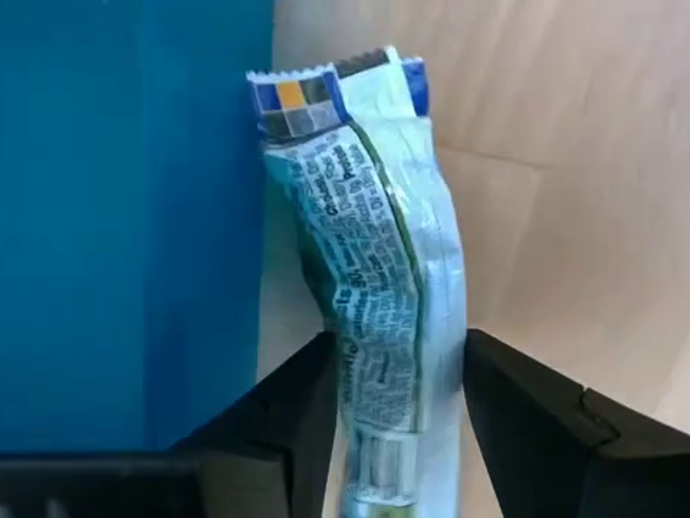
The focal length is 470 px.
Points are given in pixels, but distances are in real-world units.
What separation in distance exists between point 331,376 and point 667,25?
0.11 m

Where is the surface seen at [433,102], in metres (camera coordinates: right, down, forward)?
(0.021, -0.038, 0.112)

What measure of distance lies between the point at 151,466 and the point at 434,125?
9.8cm

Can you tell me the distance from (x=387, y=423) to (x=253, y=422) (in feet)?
0.14

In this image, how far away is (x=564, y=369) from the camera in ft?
0.42

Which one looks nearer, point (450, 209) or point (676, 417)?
point (450, 209)

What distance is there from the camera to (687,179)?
111 mm

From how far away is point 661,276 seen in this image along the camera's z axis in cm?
11.8

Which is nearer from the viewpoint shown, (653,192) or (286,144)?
(286,144)

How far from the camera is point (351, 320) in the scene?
9.6cm

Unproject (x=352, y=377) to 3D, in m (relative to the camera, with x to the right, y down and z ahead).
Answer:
(0.002, 0.025, 0.099)

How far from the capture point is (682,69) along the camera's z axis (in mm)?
105

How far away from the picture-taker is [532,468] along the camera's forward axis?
0.237 ft

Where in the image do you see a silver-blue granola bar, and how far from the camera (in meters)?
[371, 274], 0.093 meters

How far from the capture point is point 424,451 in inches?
4.02

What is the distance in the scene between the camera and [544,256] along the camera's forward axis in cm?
12.0

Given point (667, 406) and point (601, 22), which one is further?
point (667, 406)

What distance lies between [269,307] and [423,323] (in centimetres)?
4.4
